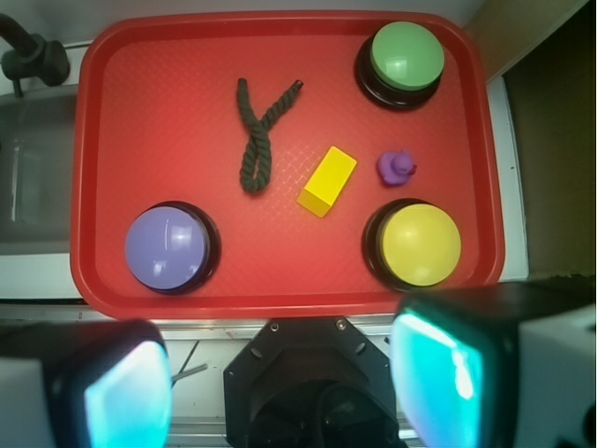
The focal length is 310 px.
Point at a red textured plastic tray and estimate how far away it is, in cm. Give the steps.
Pixel: (162, 135)
Edges: (75, 167), (494, 162)
Size in pixels = √((494 − 75)² + (167 − 162)²) = 419 px
Physical size ≈ 41.9 cm
Depth = focal length × physical size ÷ size in pixels = 310 × 41.9 ÷ 419 = 31.0 cm
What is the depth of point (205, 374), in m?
0.300
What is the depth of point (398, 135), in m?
0.317
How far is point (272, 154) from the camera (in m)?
0.312
